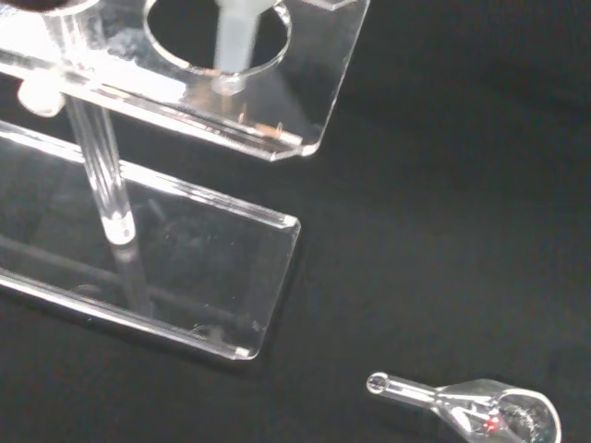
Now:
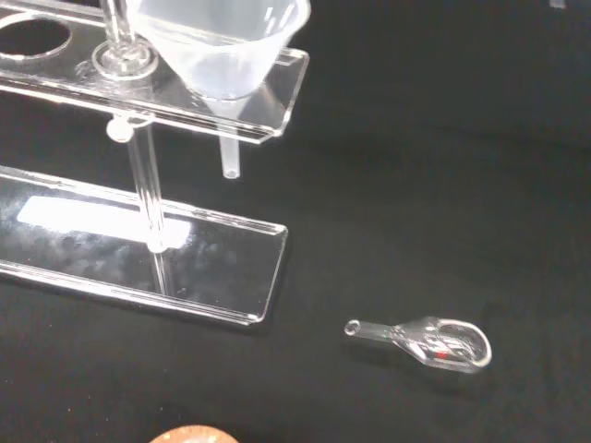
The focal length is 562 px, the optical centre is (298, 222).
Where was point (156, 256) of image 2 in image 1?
[118, 249]
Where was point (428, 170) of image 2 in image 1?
[495, 149]
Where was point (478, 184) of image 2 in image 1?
[559, 175]
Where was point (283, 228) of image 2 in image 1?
[295, 221]
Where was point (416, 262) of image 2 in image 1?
[468, 284]
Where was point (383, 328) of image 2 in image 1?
[420, 388]
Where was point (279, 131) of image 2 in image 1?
[312, 148]
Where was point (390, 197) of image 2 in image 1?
[441, 184]
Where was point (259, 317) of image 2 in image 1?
[253, 354]
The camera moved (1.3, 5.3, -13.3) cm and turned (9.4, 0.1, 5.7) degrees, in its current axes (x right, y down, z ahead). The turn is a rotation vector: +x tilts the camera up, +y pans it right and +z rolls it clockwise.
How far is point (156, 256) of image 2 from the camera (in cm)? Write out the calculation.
Match in image 1: (118, 249)
Lens distortion: small
With the camera's turn undone = (118, 249) rotated by (-9.4, -0.1, -5.7) degrees = (121, 361)
Disparity in y = 361 - 256 = 105 px
Pixels from centre = 361 - 222 = 139 px
Depth = (focal length * move down - pixels from centre * move ahead) / disparity = (562 * 5.3 - 139 * (-13.3)) / 105 = (2978.6 - (-1848.7)) / 105 = 4827.3 / 105 = 46.0 cm
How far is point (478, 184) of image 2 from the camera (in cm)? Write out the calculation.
Match in image 1: (559, 175)
Lens distortion: small
With the camera's turn undone = (559, 175) rotated by (-9.4, -0.1, -5.7) degrees = (555, 242)
Disparity in x = 555 - 478 = 77 px
Pixels from centre = 555 - 298 = 257 px
Depth = (focal length * move right - pixels from centre * move ahead) / disparity = (562 * 1.3 - 257 * (-13.3)) / 77 = (730.6 - (-3418.1)) / 77 = 4148.7 / 77 = 53.9 cm
